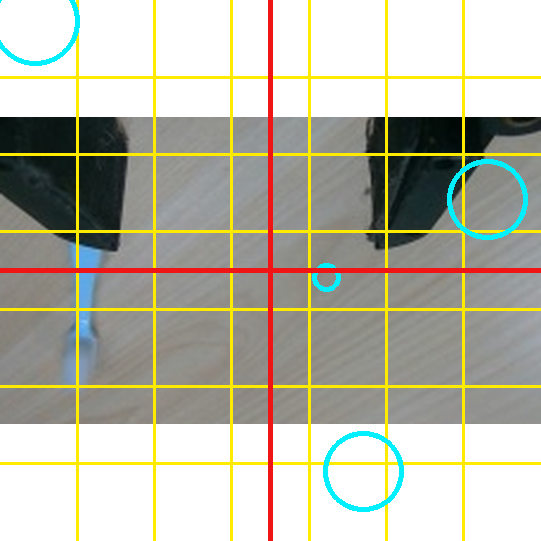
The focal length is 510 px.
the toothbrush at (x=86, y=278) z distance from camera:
21.6 centimeters
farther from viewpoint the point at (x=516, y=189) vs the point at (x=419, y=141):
The point at (x=516, y=189)
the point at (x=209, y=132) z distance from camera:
17.7 centimeters
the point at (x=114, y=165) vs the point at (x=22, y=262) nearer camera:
The point at (x=114, y=165)
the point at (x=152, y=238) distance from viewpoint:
20.7 centimeters
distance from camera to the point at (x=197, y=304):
23.0 centimeters
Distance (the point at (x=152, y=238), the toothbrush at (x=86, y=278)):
3.5 centimeters
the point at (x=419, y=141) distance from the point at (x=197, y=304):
17.1 centimeters
